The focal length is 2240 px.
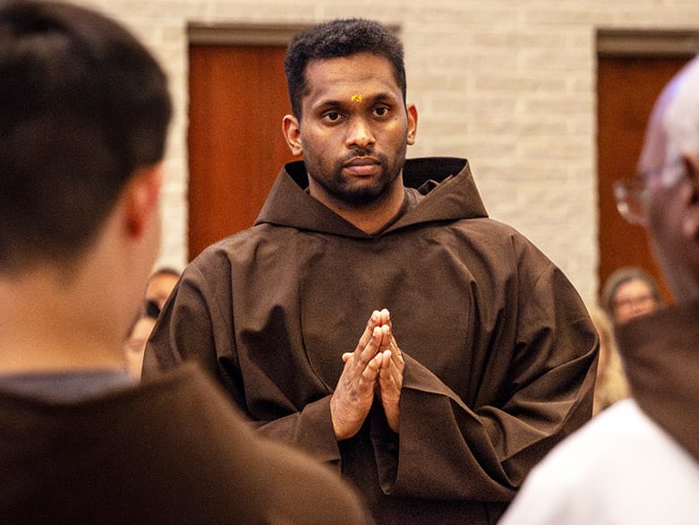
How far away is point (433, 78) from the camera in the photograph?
9.81 m

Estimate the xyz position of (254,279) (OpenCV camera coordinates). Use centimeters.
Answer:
(-22, 4, 509)

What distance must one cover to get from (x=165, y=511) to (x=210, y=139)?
26.0 ft

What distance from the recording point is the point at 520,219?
9916mm

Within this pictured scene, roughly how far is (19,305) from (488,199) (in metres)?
7.82

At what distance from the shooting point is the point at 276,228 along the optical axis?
531 centimetres

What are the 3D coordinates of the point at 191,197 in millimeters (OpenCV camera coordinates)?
(-700, -289, 9961)

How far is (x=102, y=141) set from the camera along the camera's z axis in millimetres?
2135

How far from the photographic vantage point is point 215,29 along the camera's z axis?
9.87 meters

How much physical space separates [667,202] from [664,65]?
820cm

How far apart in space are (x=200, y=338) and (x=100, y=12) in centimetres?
273

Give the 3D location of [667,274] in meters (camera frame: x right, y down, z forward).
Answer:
(0.35, 0.01, 2.48)

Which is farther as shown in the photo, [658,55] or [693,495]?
[658,55]

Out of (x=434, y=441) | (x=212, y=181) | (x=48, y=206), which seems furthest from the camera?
(x=212, y=181)

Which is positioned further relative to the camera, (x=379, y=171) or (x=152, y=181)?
(x=379, y=171)

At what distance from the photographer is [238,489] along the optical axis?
2.16 meters

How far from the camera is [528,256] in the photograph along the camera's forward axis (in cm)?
524

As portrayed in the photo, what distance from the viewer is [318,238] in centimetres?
522

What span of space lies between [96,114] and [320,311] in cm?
292

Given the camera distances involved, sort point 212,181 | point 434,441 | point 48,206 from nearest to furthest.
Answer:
point 48,206
point 434,441
point 212,181

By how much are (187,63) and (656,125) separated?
749cm

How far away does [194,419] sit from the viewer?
84.8 inches

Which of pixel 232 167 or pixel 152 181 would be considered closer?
pixel 152 181
